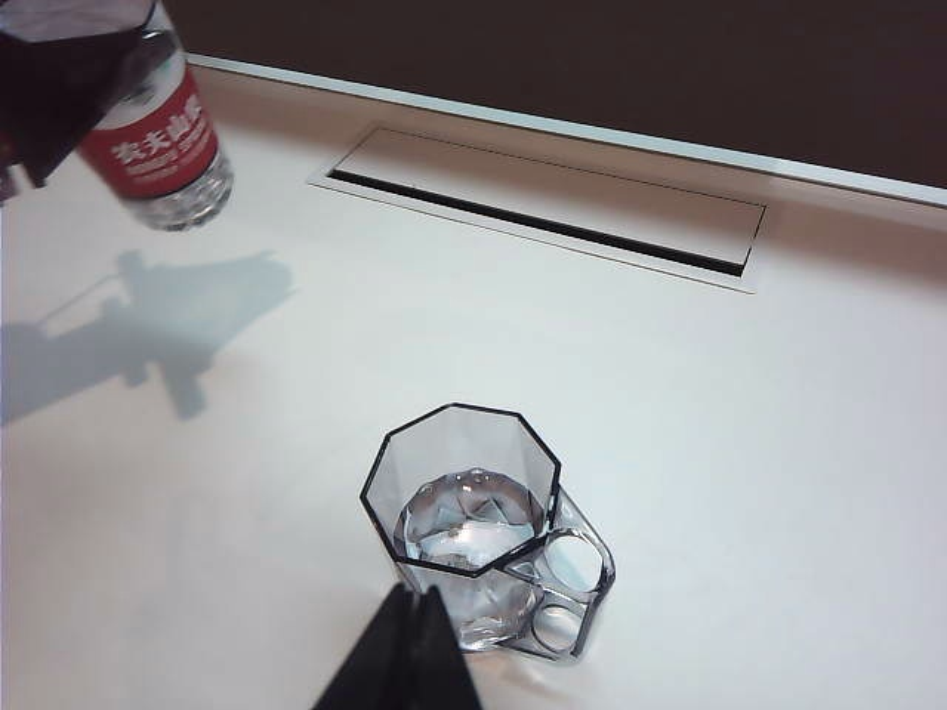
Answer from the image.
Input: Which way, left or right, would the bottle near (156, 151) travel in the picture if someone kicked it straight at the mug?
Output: right
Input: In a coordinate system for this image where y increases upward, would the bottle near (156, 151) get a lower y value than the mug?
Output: no
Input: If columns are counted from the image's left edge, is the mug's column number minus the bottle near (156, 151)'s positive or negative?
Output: positive
